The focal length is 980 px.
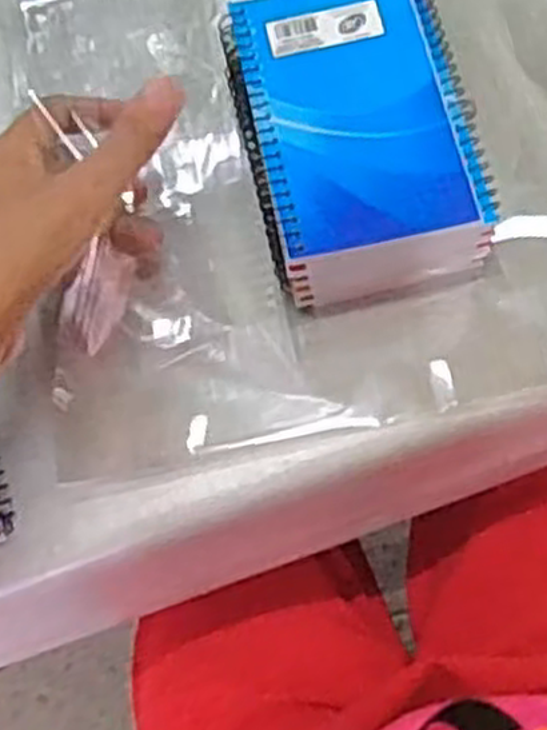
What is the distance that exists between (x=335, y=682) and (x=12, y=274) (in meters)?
0.343

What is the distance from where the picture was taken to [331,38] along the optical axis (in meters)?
0.419

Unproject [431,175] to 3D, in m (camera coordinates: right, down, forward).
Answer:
(0.066, -0.079, 0.398)

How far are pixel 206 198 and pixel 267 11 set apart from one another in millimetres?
93

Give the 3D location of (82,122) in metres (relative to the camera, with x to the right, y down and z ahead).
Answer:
(-0.081, -0.104, 0.417)

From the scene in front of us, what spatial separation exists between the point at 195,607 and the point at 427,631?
0.140 metres

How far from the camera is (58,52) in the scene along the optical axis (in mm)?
470

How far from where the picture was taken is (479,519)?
630mm

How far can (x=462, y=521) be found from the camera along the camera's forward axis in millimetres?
635

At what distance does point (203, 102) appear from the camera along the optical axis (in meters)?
0.474

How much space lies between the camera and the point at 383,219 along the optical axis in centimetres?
39.6

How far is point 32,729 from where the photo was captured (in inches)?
45.40

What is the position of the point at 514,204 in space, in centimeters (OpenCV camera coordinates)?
(11.4, -7.6, 45.2)

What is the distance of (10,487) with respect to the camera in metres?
0.426

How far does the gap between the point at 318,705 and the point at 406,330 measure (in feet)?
0.796

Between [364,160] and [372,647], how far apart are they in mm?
321

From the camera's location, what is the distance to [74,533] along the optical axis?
1.390 ft

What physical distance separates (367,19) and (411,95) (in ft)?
0.137
